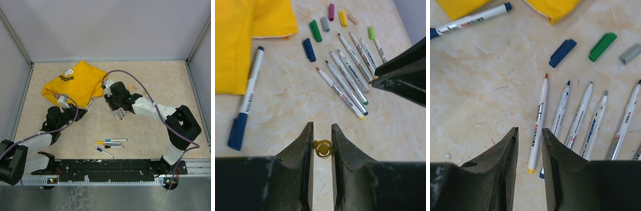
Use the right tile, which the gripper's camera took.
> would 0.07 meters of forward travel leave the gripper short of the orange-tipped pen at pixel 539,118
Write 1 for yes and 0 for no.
0
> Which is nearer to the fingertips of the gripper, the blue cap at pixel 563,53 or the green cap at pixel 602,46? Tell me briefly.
Closer one's the blue cap.
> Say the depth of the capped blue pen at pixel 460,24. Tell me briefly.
Maybe 0.216 meters.
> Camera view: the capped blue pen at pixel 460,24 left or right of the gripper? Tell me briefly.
The capped blue pen at pixel 460,24? left.
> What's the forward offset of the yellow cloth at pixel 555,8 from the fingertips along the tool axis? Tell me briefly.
Around 0.135 meters to go.
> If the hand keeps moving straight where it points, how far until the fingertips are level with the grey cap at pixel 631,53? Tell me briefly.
0.112 meters ahead.
